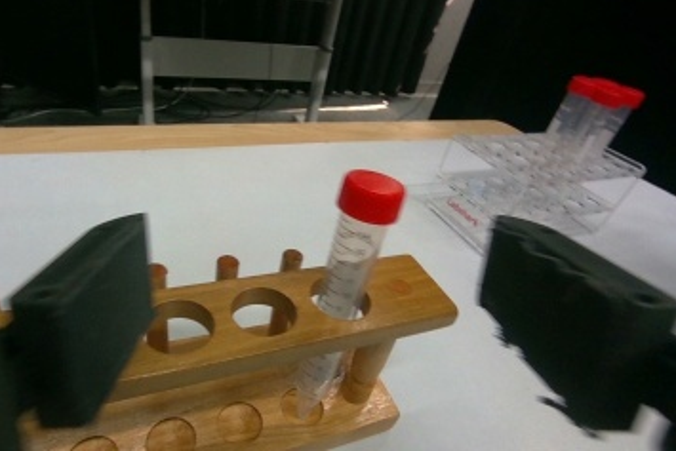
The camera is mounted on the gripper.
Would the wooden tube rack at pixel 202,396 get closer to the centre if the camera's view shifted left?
yes
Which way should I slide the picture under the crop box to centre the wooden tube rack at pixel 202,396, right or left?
right
